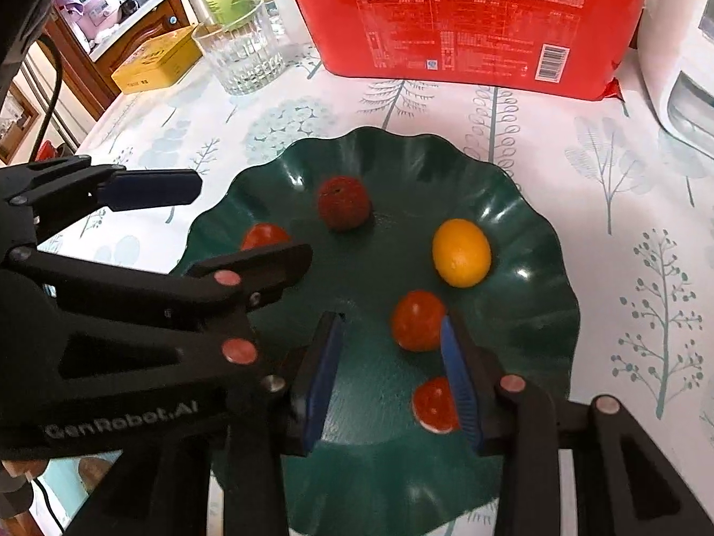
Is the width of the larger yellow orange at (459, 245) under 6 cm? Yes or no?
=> yes
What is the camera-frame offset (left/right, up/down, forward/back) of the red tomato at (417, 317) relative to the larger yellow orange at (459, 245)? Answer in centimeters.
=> left by 2.2, down by 3.4 and back by 1.1
